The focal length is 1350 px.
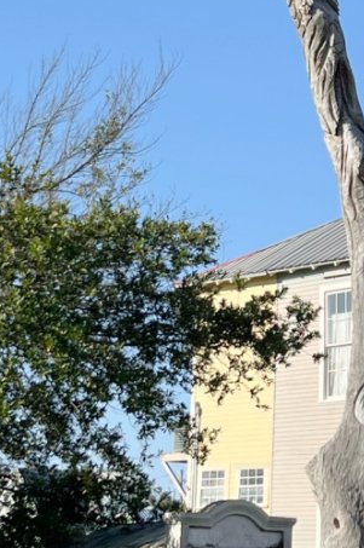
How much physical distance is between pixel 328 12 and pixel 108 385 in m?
11.2

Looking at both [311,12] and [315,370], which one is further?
[315,370]

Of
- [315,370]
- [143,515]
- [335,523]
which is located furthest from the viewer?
[315,370]

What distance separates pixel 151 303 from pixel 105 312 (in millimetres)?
857

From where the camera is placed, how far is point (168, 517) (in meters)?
22.4

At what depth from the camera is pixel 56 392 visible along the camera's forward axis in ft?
72.4

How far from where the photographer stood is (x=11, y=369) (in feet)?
68.2

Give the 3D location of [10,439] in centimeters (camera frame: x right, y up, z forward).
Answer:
(-275, -265, 2192)

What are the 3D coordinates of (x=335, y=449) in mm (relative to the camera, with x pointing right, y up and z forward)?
(1342, -1531, 11826)

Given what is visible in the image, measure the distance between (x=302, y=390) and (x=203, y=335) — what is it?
26.4 feet

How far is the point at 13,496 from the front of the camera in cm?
2355

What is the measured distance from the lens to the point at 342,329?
30.6 m

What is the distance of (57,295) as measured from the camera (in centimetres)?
2184

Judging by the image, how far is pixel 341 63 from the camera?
12.7 m

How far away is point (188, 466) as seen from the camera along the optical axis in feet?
120

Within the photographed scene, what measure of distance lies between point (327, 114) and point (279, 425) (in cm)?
2012

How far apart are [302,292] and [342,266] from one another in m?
1.45

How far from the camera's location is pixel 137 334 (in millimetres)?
23735

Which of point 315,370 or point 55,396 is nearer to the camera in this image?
point 55,396

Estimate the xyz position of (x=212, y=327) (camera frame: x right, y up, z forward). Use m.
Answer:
(0.55, -0.96, 24.40)

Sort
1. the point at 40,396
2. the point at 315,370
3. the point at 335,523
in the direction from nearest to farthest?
1. the point at 335,523
2. the point at 40,396
3. the point at 315,370

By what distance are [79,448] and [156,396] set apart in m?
1.79

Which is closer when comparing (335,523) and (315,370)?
(335,523)
